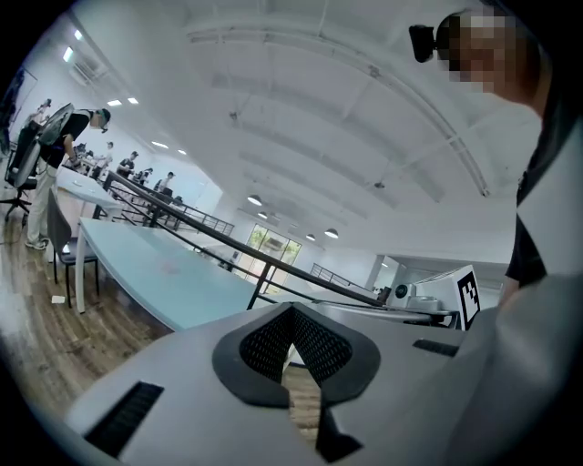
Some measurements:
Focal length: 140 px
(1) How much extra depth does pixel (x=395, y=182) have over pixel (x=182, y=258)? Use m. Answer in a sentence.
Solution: It's 1.92m farther away.
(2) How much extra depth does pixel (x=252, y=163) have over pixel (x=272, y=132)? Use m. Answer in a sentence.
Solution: It's 1.62m farther away.
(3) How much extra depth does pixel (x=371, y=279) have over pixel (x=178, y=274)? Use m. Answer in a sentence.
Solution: It's 3.49m farther away.
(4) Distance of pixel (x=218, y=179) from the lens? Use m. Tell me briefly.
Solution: About 4.76m from the camera.
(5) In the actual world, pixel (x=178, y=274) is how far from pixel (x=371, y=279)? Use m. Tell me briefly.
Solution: About 5.05m apart.
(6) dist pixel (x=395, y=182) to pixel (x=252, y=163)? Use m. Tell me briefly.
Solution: 4.76m
